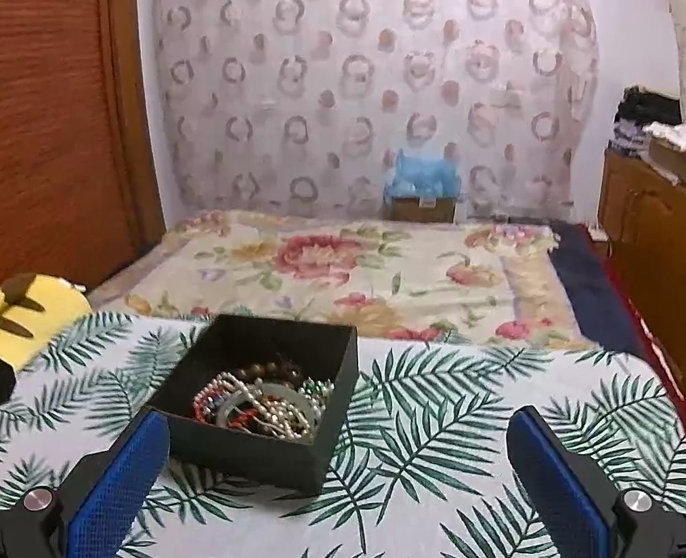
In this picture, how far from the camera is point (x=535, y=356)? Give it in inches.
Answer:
Looks like 14.1 in.
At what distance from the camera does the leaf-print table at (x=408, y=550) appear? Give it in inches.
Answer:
About 8.4 in from the camera.
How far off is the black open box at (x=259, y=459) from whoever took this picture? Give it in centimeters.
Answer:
Depth: 24.8 cm.
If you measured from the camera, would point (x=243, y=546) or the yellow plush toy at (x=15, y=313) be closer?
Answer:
I'd say point (x=243, y=546).
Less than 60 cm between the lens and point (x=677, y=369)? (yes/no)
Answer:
No.
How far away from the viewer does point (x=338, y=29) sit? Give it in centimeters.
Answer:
Roughly 179.8 cm from the viewpoint.
